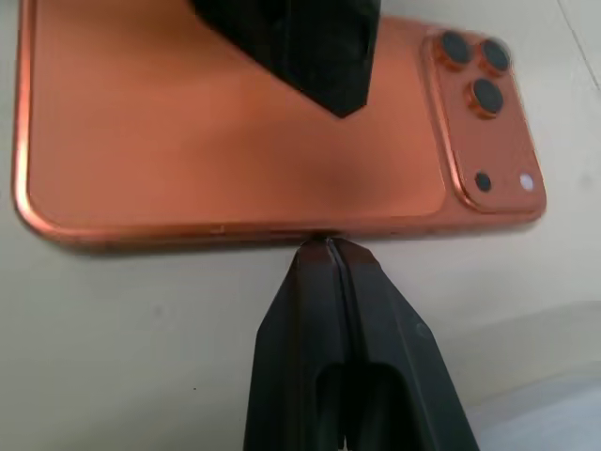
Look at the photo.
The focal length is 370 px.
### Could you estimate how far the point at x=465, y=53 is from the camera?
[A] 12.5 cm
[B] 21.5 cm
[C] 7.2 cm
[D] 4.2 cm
A

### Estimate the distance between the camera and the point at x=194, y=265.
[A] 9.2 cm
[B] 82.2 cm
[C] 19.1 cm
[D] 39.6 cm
A

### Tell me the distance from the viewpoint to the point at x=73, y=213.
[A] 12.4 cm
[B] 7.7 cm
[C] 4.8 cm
B

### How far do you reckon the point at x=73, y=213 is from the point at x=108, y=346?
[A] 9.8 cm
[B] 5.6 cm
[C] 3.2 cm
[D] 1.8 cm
C

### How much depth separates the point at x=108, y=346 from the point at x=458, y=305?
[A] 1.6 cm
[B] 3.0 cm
B

